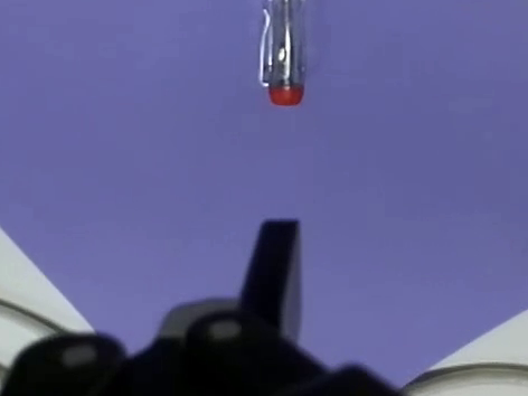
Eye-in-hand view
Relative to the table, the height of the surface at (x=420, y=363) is 0.0 centimeters.
